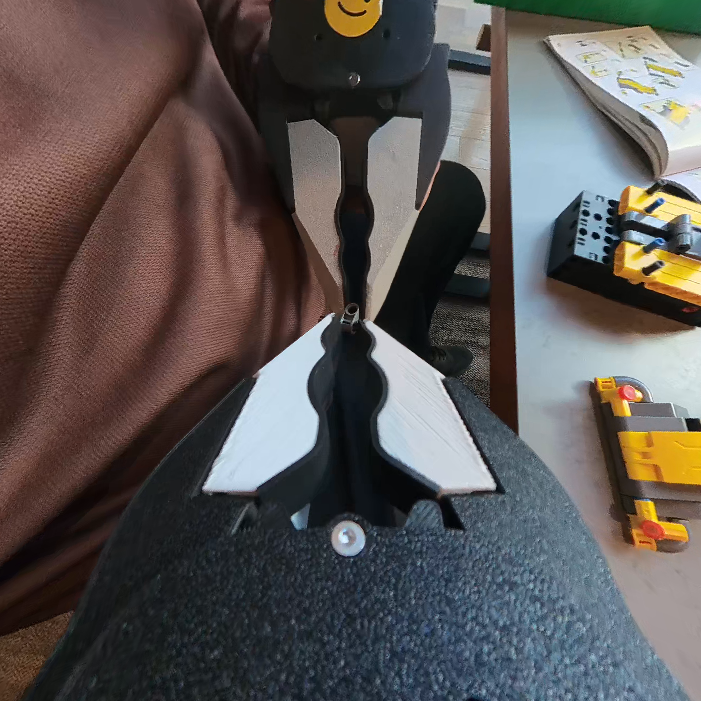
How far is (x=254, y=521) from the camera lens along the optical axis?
6.0 centimetres

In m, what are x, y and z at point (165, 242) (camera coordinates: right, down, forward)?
(-0.076, -0.044, 0.120)

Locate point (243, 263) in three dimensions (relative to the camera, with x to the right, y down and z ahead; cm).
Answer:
(-5.4, -4.4, 15.0)

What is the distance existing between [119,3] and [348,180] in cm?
11.2

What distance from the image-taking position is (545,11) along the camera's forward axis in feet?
1.002

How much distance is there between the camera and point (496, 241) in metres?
0.236

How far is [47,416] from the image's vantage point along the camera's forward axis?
9.1 centimetres

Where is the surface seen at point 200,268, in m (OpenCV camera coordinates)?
(-0.066, -0.036, 0.130)

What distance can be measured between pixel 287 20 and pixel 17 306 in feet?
0.517

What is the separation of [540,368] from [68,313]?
22.7 centimetres

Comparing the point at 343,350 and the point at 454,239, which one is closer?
the point at 343,350

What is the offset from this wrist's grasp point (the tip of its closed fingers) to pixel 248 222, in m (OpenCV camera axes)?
(-0.055, -0.056, 0.007)

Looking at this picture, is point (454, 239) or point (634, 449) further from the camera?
point (454, 239)

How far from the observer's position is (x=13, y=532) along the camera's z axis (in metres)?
0.088

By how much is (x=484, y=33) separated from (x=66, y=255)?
1.863 ft

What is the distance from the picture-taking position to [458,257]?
0.444 metres

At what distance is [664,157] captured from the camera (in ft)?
0.758

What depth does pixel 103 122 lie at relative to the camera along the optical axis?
0.102m

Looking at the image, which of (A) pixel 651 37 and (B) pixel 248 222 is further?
(A) pixel 651 37

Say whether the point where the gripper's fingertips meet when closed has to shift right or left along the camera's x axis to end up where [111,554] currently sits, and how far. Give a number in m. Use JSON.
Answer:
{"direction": "left", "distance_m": 0.042}

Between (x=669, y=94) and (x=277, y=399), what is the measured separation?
1.347ft

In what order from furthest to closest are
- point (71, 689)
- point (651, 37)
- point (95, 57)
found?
point (651, 37) → point (95, 57) → point (71, 689)

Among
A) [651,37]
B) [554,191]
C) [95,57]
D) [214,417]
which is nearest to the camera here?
[214,417]

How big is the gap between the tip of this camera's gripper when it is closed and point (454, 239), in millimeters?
328

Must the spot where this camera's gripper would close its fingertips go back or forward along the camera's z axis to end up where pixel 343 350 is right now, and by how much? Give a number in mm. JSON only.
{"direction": "forward", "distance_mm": 109}

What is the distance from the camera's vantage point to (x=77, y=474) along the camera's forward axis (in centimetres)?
9.8
